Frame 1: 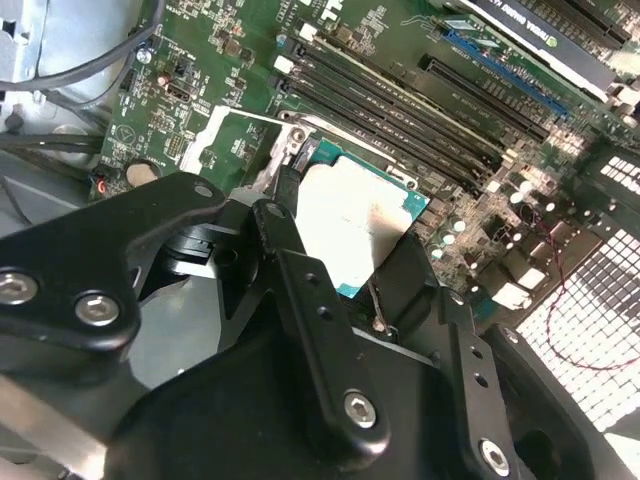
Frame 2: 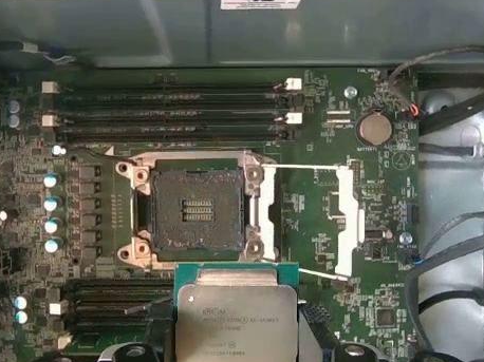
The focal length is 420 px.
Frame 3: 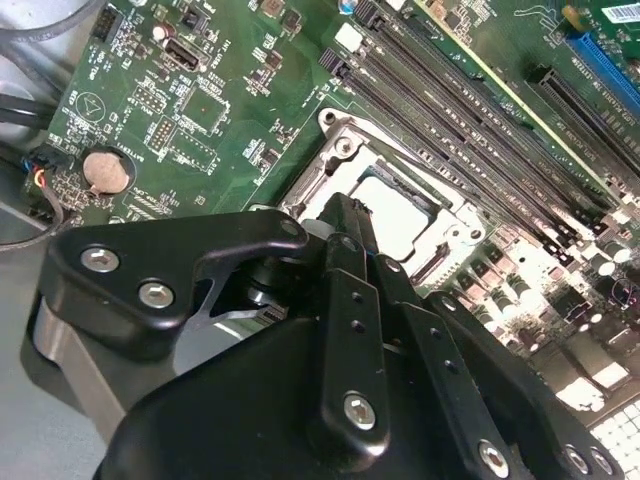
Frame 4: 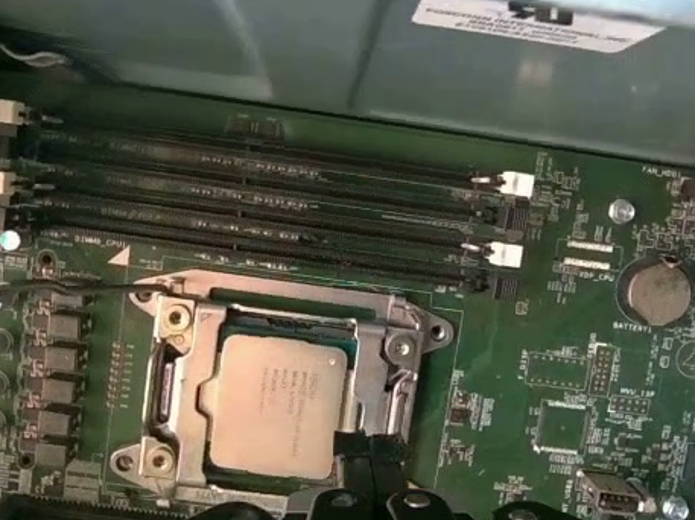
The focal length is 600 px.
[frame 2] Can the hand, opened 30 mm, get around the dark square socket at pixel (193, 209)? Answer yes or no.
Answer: No.
